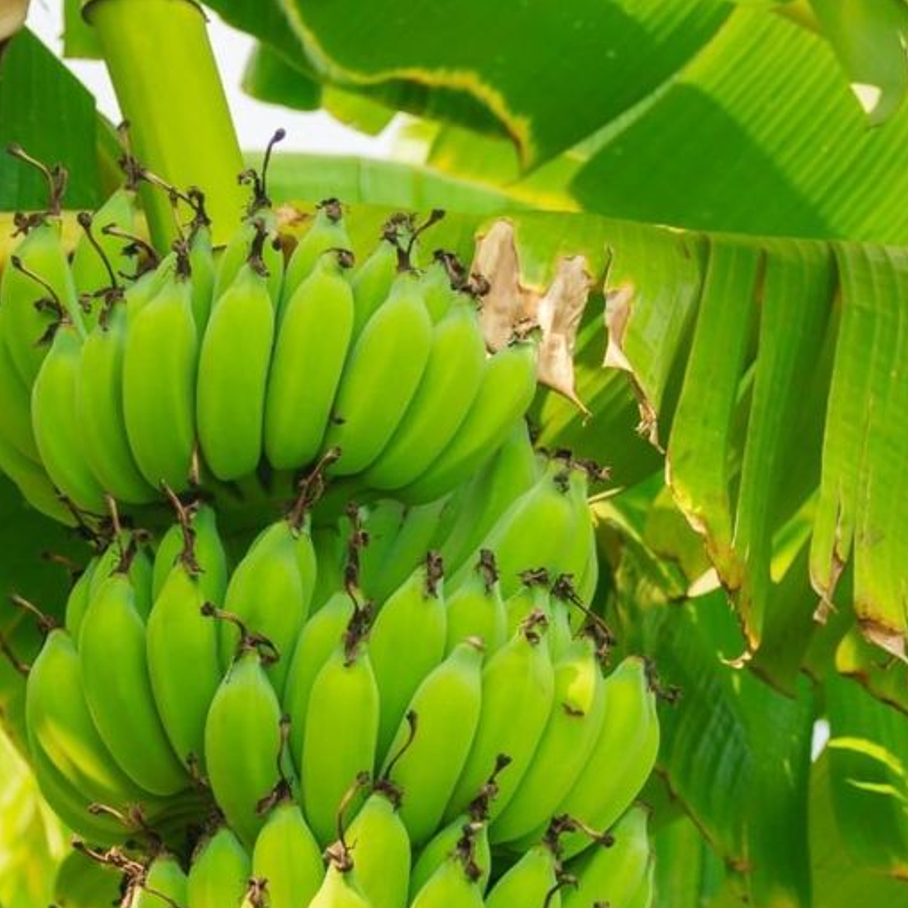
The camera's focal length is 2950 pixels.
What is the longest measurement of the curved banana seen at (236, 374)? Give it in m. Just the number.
0.12
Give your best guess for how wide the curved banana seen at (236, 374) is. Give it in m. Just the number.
0.03
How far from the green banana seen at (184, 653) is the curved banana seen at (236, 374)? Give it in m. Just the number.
0.15
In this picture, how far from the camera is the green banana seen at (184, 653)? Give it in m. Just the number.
1.45
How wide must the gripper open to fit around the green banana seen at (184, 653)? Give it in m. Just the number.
0.04
